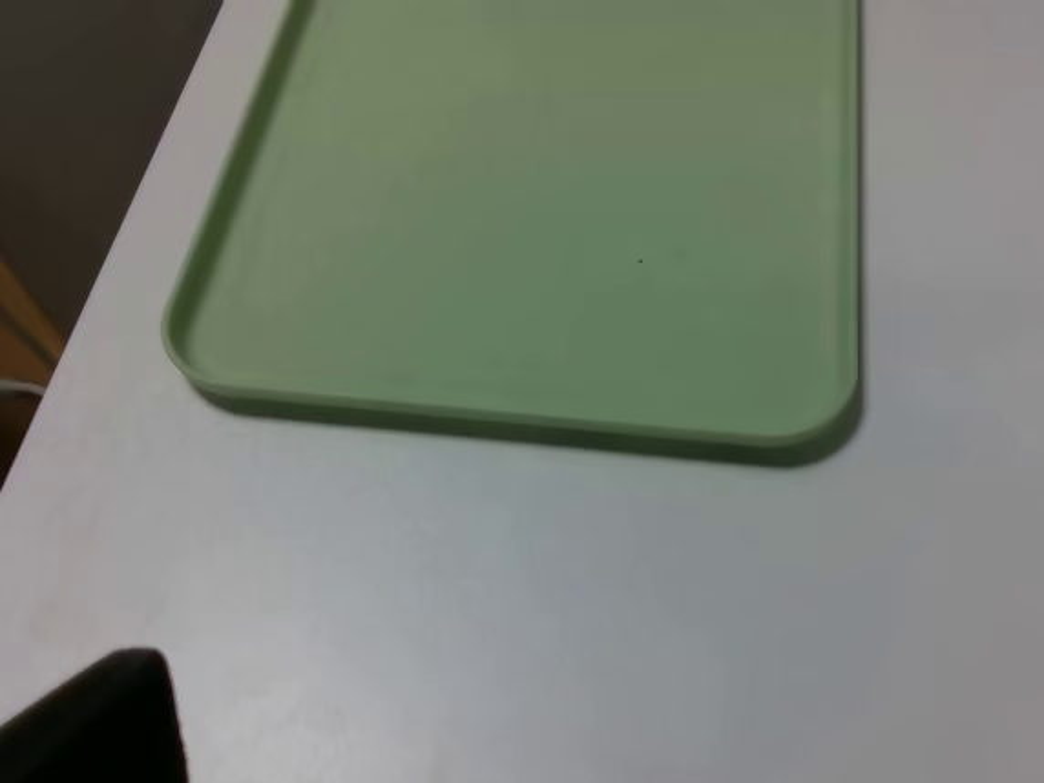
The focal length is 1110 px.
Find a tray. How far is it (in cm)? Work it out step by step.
Location: (548, 238)
Opposite edges: (203, 229), (860, 232)
Apparent size = √((860 − 203)² + (232 − 229)²) = 657 px
Real size ≈ 26.9 cm
Distance = focal length × real size ÷ apparent size = 1110 × 26.9 ÷ 657 = 45.4 cm
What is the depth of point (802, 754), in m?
0.350
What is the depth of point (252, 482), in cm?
40.3
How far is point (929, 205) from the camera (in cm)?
46.5
